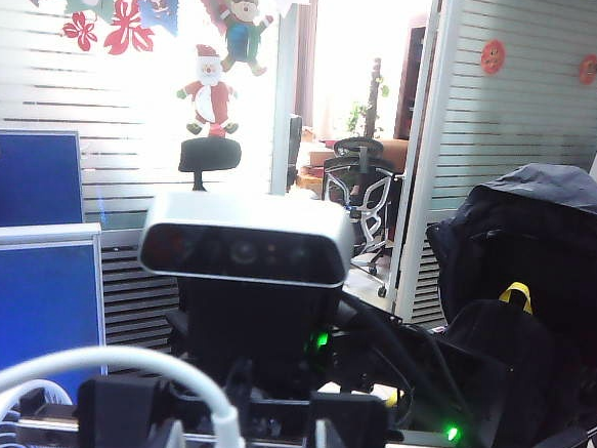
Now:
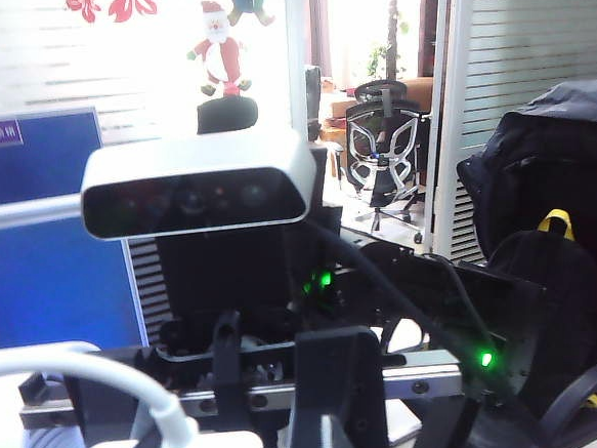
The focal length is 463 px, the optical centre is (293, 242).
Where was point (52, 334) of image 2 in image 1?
hidden
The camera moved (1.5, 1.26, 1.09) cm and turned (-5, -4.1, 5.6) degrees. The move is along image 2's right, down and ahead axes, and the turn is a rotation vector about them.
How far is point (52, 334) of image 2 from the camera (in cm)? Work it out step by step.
Match in image 1: hidden, so can't triangulate
Depth ≈ 68.2 cm
